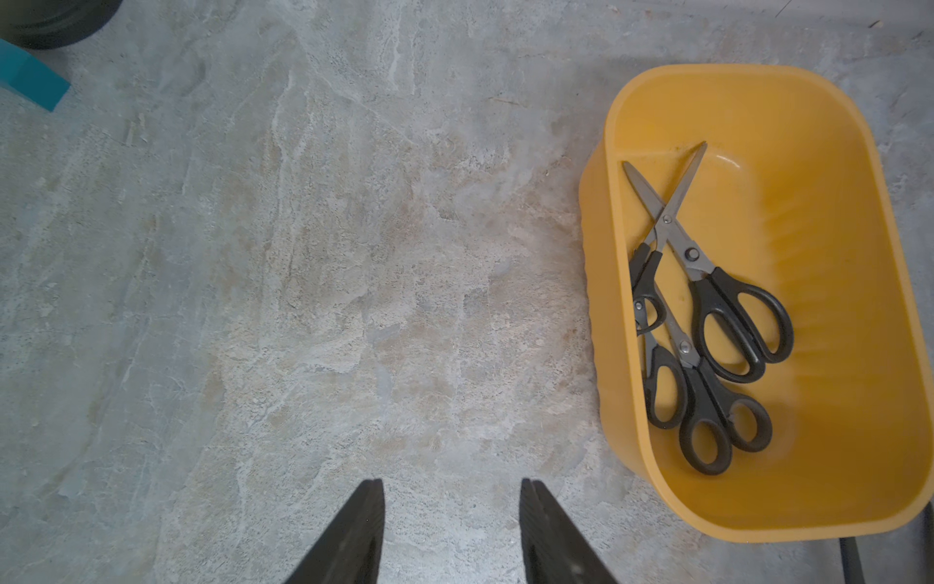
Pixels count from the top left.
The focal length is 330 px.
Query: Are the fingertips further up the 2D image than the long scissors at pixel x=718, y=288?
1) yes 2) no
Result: 2
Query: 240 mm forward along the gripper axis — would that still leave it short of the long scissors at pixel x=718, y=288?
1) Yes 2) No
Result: 2
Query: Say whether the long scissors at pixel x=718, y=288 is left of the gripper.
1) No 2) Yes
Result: 1
